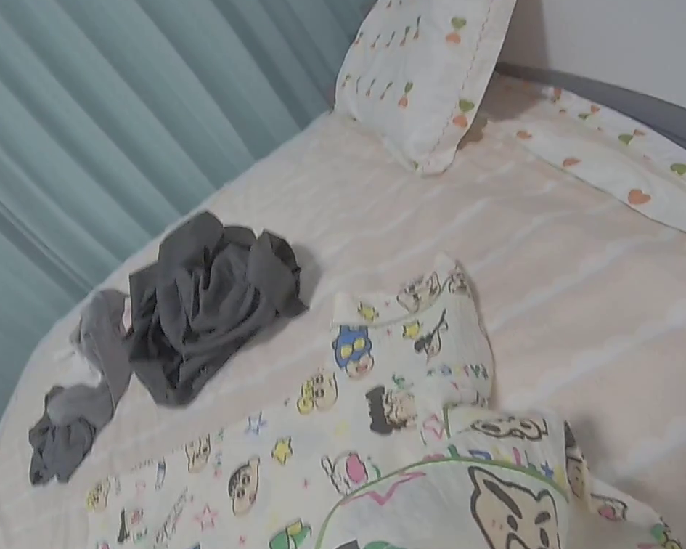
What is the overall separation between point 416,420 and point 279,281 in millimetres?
242

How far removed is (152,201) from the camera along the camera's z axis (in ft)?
4.782

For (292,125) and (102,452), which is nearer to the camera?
(102,452)

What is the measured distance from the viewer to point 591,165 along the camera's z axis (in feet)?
1.211

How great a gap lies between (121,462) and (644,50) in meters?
0.854

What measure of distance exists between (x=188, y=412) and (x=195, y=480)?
0.119 metres

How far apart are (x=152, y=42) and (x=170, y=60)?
9.2 cm

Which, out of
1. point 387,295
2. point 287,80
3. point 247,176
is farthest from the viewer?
point 287,80

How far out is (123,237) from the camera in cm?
149.5

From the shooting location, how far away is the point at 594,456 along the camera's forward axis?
0.611 feet

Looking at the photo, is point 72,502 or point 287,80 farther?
point 287,80

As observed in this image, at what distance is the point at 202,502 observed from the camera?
30.7 cm

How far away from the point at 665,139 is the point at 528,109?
0.251m

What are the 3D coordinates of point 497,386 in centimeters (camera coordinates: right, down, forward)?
(11.5, 8.0, 25.6)

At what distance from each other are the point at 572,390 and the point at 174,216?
5.181 feet

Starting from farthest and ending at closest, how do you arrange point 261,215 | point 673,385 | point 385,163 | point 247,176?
point 247,176, point 261,215, point 385,163, point 673,385

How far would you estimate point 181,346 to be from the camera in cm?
44.6

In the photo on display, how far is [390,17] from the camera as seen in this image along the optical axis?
2.637 feet

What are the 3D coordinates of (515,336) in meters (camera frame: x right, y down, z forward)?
(0.137, 0.046, 0.279)

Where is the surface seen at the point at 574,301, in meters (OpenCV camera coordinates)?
(0.186, 0.015, 0.272)

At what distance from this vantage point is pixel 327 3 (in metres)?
1.294

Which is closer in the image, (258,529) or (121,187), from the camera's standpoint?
(258,529)

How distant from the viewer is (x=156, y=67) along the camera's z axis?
1224 mm
